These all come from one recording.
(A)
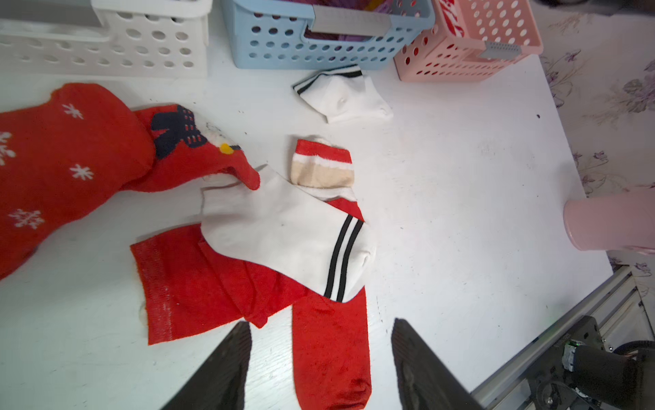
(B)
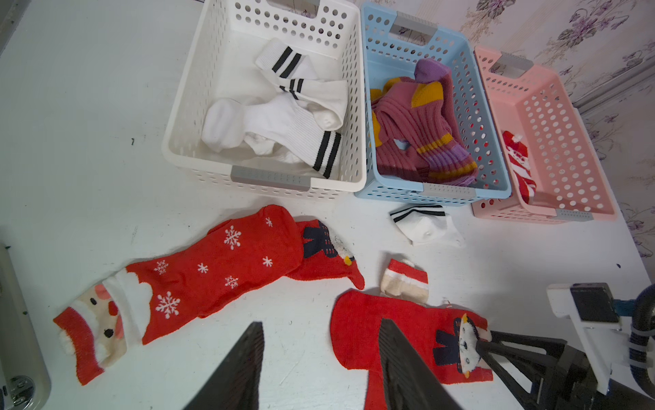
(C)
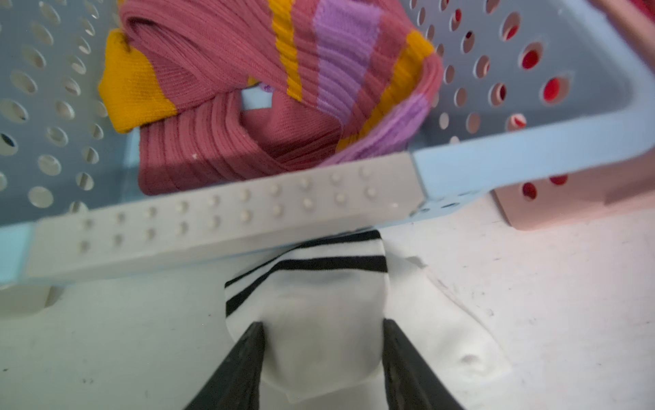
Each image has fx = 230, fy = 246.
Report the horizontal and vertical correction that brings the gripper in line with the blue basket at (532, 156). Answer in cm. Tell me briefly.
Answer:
4.5cm to the right and 7.4cm up, then it's aligned.
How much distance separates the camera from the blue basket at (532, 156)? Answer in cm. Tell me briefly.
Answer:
Somewhere near 5.0cm.
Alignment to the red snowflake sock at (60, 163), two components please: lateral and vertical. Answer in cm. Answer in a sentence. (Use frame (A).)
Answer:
It needs 17.6cm to the left and 4.0cm up.
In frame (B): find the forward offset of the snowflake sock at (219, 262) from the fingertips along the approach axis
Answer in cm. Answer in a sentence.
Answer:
It's 13.9cm.
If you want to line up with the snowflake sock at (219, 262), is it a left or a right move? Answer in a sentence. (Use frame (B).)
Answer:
I'd say left.
